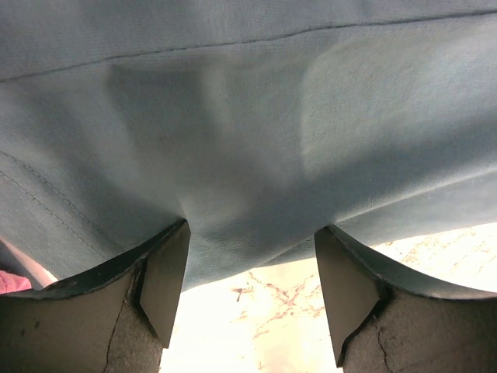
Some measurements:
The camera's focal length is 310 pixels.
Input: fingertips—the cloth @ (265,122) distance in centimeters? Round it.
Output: The cloth @ (265,122) lies roughly 5 cm from the fingertips.
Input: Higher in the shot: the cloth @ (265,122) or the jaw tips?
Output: The cloth @ (265,122) is higher in the shot.
